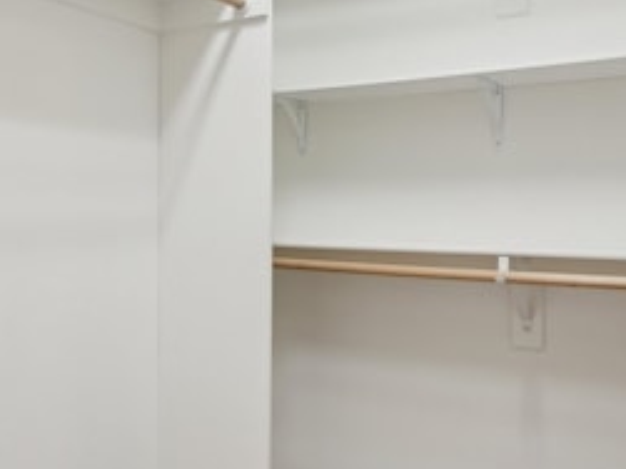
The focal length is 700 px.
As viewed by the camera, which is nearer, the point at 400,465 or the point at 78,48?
the point at 78,48

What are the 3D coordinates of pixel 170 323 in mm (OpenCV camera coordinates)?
(-428, 259, 2033)

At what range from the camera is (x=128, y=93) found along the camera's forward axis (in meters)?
1.93

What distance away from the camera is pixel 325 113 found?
2.44 m

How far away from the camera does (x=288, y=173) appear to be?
8.22 feet

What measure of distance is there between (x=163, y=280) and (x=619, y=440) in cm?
135

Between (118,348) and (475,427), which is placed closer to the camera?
(118,348)

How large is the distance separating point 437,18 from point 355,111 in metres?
0.39

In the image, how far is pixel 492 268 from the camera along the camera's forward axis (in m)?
2.16

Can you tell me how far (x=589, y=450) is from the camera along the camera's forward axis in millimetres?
2134

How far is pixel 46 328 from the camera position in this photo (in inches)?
66.0

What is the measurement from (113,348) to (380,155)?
41.7 inches

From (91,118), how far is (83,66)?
138 mm

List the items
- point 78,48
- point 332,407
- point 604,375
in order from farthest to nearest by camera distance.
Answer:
point 332,407 → point 604,375 → point 78,48

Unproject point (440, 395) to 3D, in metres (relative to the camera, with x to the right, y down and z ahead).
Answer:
(0.38, 0.50, 2.32)

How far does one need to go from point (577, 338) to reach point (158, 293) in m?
1.21

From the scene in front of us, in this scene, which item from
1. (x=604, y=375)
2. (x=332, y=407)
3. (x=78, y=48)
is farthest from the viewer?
(x=332, y=407)

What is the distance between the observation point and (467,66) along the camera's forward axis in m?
2.18

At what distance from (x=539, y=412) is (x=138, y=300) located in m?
1.22

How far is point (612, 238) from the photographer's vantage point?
206cm

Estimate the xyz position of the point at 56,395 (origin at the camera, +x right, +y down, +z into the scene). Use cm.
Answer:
(-65, 41, 171)

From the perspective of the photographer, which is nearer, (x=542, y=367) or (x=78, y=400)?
(x=78, y=400)

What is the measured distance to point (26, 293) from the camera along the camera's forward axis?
5.30ft
